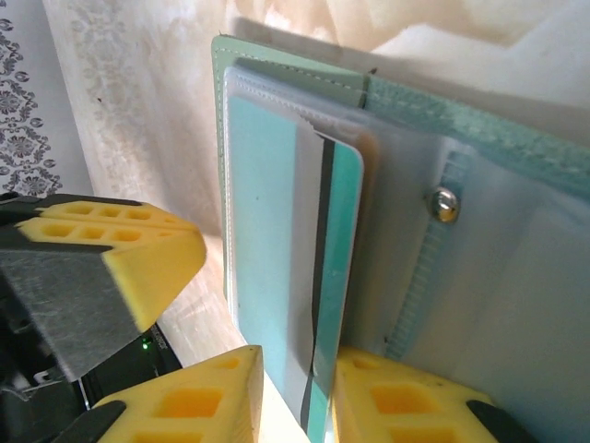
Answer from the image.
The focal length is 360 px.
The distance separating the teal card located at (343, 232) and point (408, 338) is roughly 1 inch.
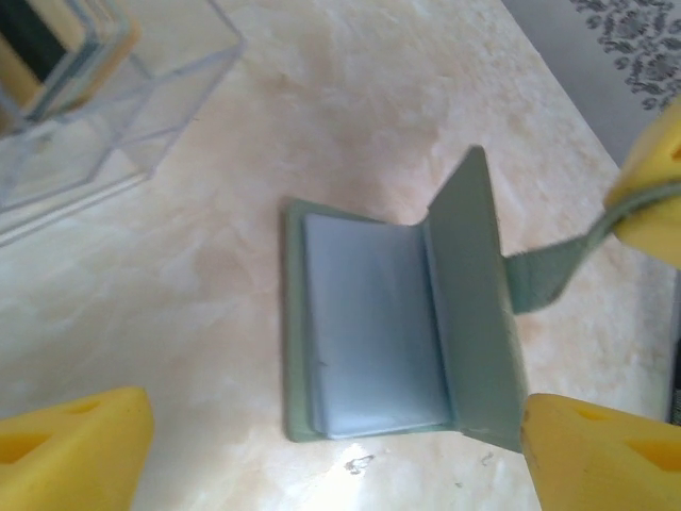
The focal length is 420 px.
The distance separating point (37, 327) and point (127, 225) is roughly 2 inches.
